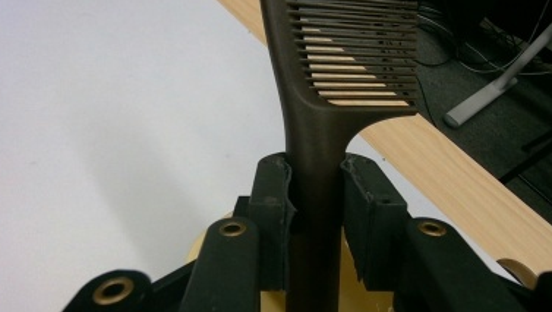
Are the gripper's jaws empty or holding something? Holding something
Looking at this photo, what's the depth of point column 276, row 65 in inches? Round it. 4
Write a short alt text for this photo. A dark brown comb is held between two black gripper fingers above a white surface with a light wooden strip.
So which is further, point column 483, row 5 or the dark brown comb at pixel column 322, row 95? point column 483, row 5
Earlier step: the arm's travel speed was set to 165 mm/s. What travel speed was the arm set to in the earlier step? The arm's travel speed was set to 165 mm/s.
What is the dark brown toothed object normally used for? Combing hair
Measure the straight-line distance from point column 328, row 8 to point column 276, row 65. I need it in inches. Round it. 1
